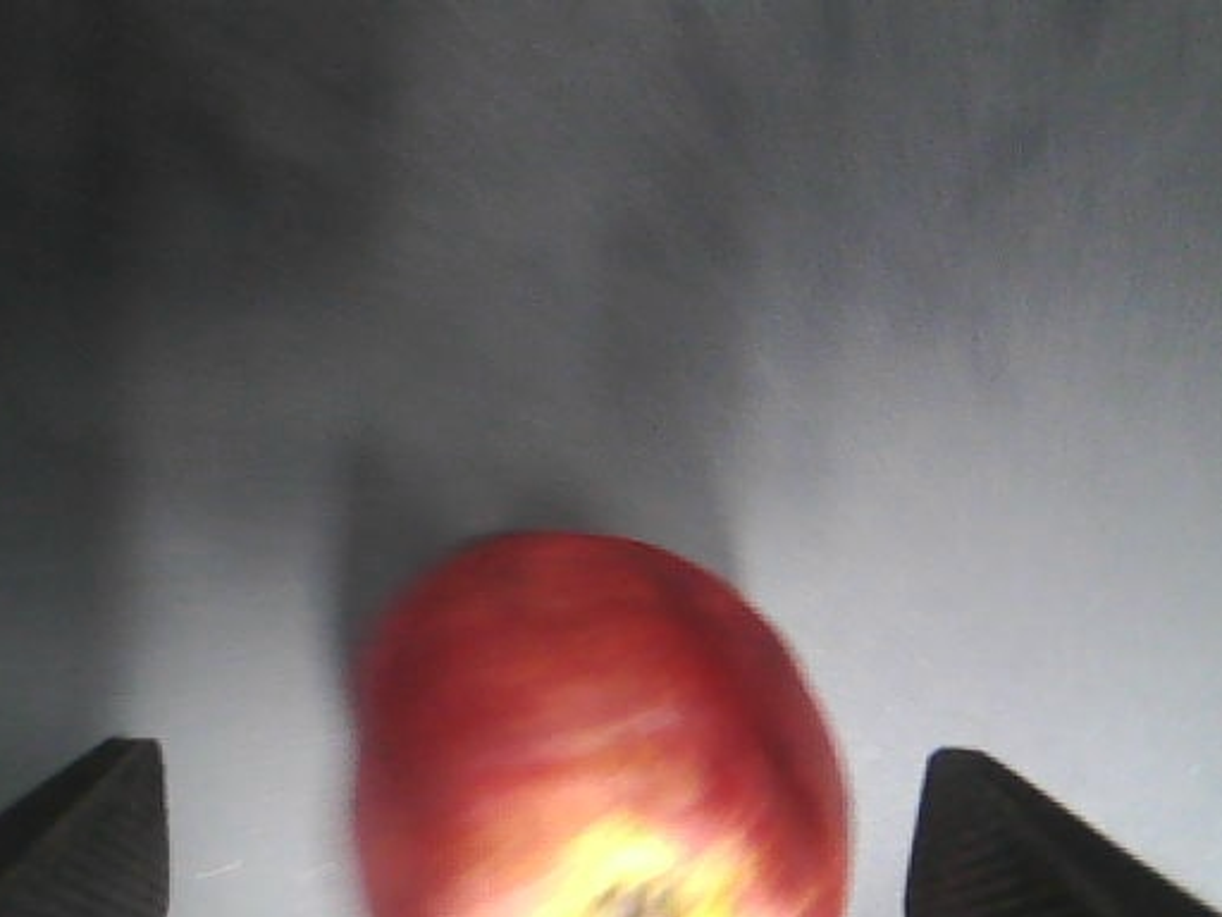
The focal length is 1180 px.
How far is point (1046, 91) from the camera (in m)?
0.210
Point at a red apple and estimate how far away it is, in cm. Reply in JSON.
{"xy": [602, 801], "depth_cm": 13.6}
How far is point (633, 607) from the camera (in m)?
0.151
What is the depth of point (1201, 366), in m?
0.217
